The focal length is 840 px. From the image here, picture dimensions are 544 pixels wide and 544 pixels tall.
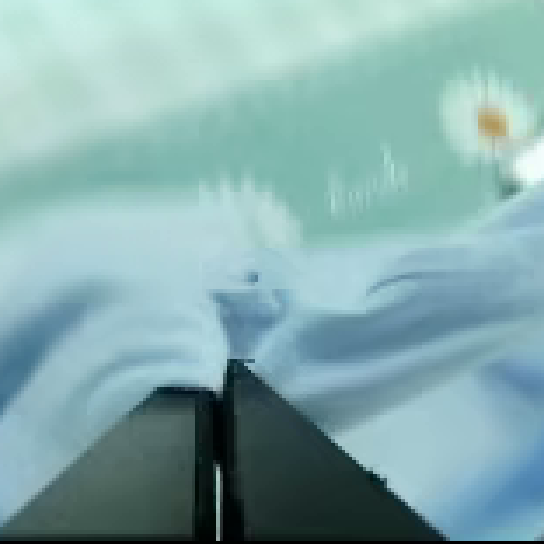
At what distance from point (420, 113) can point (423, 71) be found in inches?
1.98

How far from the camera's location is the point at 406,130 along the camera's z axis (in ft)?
2.53

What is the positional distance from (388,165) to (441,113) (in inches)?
3.62

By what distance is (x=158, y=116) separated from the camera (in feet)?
2.21

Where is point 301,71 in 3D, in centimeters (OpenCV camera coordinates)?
(2.6, -18.0, 75.0)

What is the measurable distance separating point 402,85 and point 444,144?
0.226ft

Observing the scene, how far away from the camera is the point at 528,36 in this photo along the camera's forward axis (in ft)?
2.88

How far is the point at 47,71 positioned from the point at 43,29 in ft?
0.14

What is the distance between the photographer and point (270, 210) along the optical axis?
67.9 cm

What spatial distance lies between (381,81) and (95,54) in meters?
0.27

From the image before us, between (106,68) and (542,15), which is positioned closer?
(106,68)

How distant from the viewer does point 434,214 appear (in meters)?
0.74

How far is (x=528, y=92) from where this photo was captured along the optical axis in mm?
849

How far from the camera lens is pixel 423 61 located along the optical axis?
0.81m

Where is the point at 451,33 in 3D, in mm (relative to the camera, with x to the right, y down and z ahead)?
(178, -238, 840)

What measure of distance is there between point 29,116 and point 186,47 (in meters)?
0.15

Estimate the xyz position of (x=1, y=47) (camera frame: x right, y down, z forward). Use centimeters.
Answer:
(-21.2, -17.7, 64.4)

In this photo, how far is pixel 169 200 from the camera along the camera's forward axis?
2.121 feet

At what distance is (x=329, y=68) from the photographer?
2.512ft
